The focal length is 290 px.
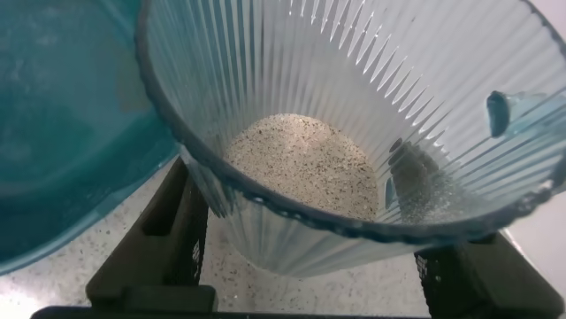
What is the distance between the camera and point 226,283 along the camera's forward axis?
0.780 feet

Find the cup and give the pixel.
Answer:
[355,80]

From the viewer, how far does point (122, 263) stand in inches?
2.69

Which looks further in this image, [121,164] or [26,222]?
[121,164]

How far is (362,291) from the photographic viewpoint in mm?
318

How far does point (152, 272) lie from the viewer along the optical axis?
2.67 inches

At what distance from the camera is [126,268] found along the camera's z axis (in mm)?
67

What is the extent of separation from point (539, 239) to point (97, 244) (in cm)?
64.7

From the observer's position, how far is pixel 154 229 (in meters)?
0.08

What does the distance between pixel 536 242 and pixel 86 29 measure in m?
0.70

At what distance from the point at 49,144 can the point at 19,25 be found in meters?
0.08

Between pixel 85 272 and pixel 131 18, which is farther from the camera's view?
pixel 131 18

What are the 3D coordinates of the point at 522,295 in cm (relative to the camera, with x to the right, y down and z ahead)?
(5.5, 3.0, 6.5)

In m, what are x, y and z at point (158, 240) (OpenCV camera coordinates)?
(-0.032, 0.020, 0.075)

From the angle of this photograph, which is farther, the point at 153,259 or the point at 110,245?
the point at 110,245

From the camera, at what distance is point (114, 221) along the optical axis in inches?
7.88

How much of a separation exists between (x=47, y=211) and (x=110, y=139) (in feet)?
0.20

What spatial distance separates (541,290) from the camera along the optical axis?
65mm

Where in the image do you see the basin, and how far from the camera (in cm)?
(61,133), 18.5 cm
